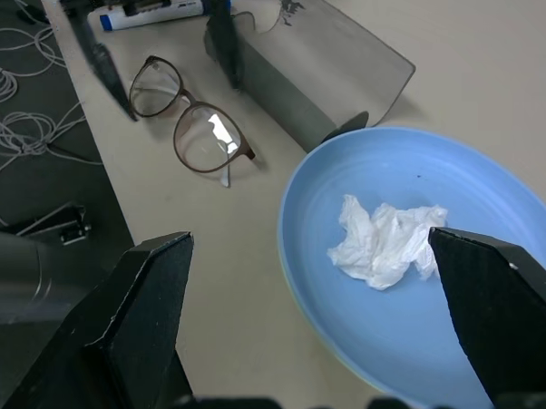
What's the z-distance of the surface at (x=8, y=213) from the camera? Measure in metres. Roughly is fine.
roughly 0.93m
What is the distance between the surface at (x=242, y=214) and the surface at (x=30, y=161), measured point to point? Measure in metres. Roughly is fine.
roughly 1.02m
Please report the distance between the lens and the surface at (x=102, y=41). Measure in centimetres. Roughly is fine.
roughly 31cm
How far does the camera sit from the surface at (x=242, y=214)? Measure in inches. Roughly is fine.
roughly 9in
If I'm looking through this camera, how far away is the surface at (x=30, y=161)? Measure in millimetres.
roughly 1003mm
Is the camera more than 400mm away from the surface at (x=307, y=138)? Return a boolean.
false
